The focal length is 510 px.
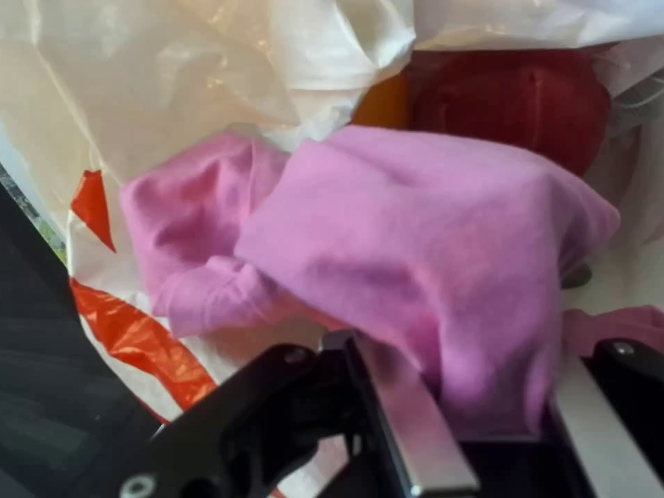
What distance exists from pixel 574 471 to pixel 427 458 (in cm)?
2.5

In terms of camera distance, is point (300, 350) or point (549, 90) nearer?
point (300, 350)

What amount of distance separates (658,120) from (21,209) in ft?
3.738

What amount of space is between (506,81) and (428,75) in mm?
39

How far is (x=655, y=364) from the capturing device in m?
0.120

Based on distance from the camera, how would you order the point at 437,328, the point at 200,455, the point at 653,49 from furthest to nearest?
the point at 653,49
the point at 437,328
the point at 200,455

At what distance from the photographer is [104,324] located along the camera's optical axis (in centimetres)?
23.1

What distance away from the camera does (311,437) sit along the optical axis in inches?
4.67

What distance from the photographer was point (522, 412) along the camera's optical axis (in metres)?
0.103

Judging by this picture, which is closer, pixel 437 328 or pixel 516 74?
pixel 437 328

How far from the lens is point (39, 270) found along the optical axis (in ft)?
3.547

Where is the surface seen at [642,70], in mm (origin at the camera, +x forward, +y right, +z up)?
(216, 129, 74)

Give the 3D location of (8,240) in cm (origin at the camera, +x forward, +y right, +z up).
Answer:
(103.5, -67.5, 1.8)

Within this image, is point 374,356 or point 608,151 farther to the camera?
point 608,151

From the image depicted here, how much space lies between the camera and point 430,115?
0.797ft

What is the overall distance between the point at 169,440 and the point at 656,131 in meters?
0.246

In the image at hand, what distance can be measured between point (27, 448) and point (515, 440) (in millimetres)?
1314

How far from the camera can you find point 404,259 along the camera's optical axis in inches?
4.36

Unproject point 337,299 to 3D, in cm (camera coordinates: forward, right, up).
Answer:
(11.9, 0.1, -1.2)

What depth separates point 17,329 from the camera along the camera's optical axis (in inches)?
42.02

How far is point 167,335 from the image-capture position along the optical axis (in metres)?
0.226

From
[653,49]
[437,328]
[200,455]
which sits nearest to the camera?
[200,455]

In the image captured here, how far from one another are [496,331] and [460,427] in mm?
21
